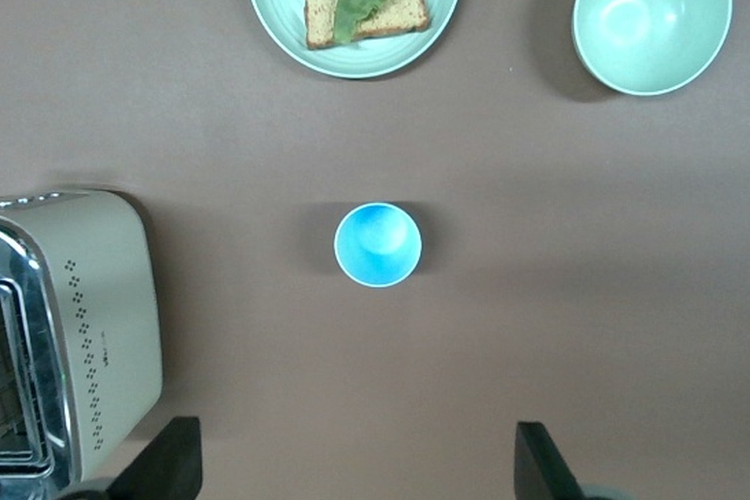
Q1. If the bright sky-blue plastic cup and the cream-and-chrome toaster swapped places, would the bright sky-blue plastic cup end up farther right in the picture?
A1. no

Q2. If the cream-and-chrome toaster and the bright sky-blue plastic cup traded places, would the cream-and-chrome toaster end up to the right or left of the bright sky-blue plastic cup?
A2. right

